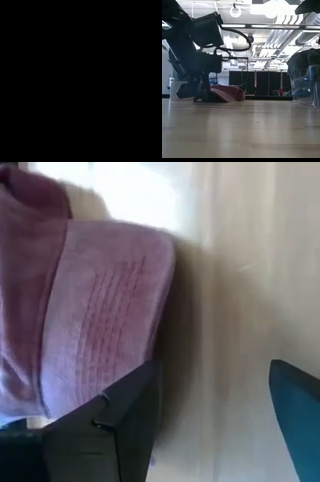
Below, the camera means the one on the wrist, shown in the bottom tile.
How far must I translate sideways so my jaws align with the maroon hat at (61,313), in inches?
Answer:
3.2 in to the left
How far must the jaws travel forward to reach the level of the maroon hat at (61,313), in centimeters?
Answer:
4.7 cm
